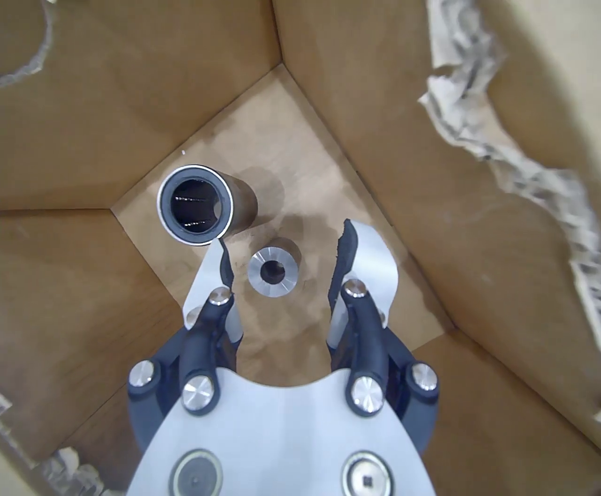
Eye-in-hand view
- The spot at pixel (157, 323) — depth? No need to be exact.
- 8 inches
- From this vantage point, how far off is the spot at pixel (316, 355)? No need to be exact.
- 9 inches
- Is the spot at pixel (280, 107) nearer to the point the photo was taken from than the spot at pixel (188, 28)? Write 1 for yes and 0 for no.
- 0
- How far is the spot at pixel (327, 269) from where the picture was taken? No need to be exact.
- 8 inches
